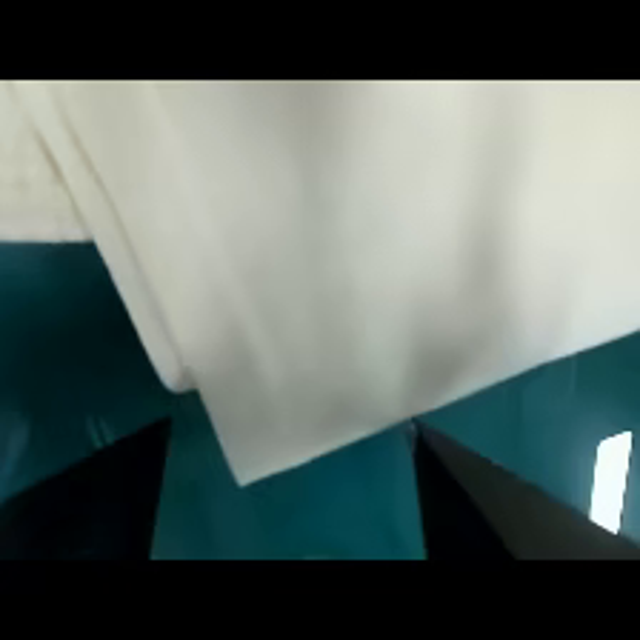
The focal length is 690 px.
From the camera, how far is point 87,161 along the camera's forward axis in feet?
0.483

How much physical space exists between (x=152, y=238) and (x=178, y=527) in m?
0.082

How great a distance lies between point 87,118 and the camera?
14.4 cm

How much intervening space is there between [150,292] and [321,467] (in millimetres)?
71

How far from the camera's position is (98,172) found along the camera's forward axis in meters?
0.148

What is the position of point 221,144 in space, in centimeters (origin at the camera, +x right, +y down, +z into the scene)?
(-1.7, -4.2, 15.3)

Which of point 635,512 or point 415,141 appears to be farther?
point 635,512

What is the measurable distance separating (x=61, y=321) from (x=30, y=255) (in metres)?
0.017

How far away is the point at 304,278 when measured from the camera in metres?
0.168

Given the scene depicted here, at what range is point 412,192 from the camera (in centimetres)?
16.9

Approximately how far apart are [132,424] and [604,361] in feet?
0.454

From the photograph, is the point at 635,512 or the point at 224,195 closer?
the point at 224,195

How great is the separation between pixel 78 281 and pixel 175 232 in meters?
0.025

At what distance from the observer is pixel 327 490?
197 mm

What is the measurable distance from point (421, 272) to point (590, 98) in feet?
0.198

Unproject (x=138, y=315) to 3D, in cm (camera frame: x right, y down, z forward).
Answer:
(-3.8, -0.4, 16.1)

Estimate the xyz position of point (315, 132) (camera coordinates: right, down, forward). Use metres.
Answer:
(0.004, -0.046, 0.158)

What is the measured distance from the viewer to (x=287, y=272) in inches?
6.57

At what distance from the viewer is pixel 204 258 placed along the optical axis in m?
0.161

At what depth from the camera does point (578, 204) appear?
182 millimetres
